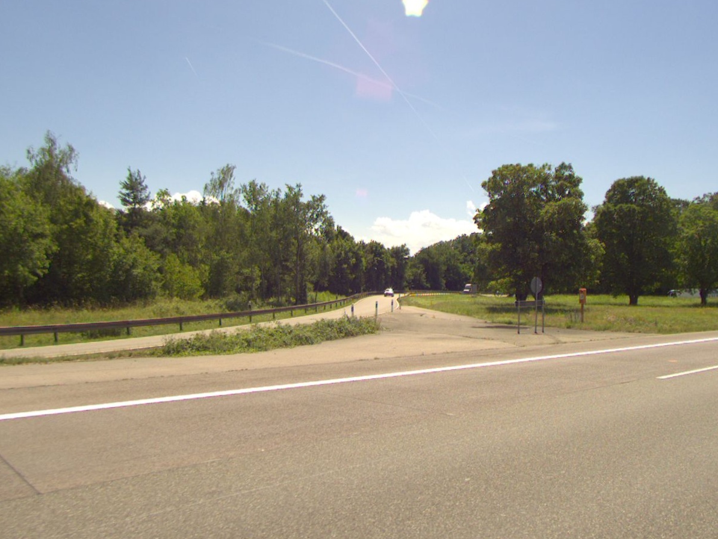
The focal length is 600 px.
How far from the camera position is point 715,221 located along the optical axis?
79104 millimetres

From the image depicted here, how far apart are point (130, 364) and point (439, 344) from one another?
10.1 metres

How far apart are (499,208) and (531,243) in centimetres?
401

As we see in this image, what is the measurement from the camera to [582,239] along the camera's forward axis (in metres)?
51.3

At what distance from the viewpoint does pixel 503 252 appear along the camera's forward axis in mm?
50863

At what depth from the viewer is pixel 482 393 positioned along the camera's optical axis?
9.50 m

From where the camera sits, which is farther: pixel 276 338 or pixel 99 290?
pixel 99 290

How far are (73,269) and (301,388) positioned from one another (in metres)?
34.1

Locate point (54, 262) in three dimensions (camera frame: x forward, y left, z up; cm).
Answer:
(4084, 2103, 43)

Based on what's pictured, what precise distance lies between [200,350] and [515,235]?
38753 mm

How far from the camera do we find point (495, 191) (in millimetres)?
56302

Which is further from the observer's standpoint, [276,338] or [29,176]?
[29,176]

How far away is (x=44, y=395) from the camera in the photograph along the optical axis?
9.15 meters

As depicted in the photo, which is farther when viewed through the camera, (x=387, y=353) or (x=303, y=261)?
(x=303, y=261)

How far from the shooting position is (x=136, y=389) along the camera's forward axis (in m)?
9.88

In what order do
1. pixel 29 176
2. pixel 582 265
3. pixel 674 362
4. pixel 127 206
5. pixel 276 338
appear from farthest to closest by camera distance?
1. pixel 127 206
2. pixel 582 265
3. pixel 29 176
4. pixel 276 338
5. pixel 674 362

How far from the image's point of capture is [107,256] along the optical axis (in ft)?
133

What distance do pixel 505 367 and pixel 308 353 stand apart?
5.69m

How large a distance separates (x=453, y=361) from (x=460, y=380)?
12.0 feet

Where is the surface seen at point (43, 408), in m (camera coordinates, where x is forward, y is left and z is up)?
(8.05, 4.34, -1.83)

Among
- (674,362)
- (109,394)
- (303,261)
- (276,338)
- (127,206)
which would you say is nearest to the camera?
(109,394)

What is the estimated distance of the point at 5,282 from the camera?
121 ft

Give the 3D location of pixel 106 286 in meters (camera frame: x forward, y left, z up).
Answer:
(41.47, 17.72, -1.19)
